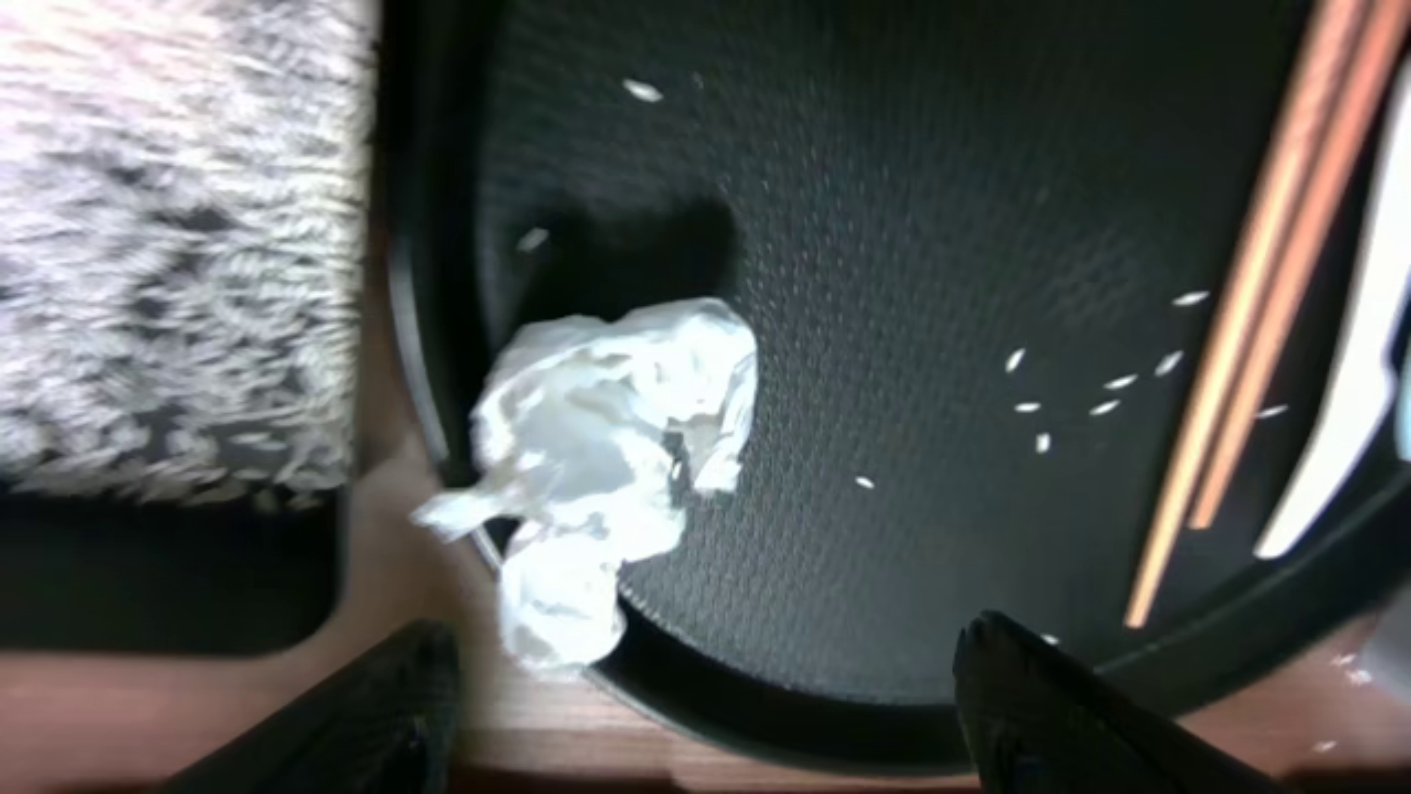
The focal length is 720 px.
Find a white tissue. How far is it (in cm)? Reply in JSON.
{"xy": [600, 384], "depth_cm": 15.0}
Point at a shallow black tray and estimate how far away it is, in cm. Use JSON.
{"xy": [942, 177], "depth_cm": 17.4}
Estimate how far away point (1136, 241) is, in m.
0.192
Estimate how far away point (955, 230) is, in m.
0.181
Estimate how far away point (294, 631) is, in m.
0.151
